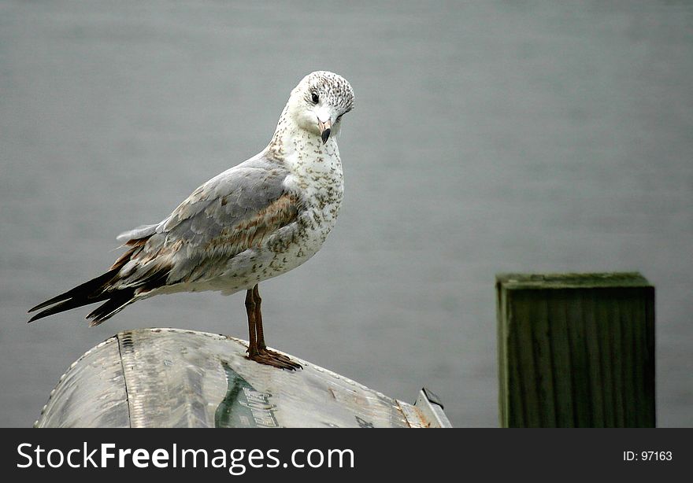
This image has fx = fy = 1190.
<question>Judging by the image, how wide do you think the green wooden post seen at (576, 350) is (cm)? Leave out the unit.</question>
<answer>14.1</answer>
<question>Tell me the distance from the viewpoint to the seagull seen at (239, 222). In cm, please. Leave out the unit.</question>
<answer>130.3</answer>
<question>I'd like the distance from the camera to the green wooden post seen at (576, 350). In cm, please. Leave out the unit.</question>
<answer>102.7</answer>
